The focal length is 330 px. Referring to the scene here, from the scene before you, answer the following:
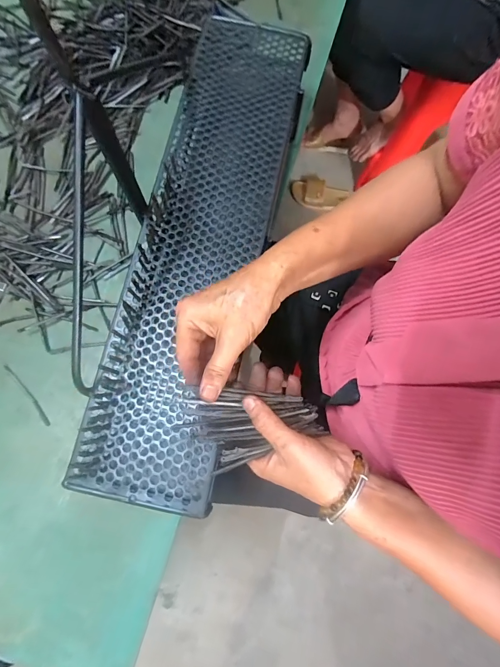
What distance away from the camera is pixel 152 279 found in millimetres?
370

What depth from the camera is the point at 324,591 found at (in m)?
0.908

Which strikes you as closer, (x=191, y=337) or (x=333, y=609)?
(x=191, y=337)

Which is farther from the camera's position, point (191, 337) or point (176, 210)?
point (176, 210)

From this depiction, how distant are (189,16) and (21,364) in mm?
595

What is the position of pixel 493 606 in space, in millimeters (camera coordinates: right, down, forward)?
(198, 223, 254)

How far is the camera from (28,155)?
1.646 ft

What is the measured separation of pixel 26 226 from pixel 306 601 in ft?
3.593

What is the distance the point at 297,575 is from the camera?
0.892 metres

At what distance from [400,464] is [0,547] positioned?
0.448 meters

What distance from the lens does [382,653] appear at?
885 millimetres

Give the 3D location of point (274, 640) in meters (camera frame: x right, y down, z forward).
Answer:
(0.071, 0.872, 0.875)

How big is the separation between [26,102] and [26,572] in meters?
0.645

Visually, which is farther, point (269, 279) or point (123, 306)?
point (123, 306)

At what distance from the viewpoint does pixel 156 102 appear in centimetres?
54.4

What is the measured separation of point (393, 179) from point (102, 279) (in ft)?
1.217

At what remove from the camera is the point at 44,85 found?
1.712 ft

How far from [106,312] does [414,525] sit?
42.0cm

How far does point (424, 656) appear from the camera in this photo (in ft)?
2.946

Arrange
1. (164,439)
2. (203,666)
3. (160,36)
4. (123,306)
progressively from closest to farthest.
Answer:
1. (164,439)
2. (123,306)
3. (160,36)
4. (203,666)

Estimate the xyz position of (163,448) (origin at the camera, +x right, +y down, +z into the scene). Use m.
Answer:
(-0.085, 0.117, 0.321)

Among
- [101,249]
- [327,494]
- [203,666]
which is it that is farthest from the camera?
[203,666]

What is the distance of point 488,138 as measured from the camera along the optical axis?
240 mm
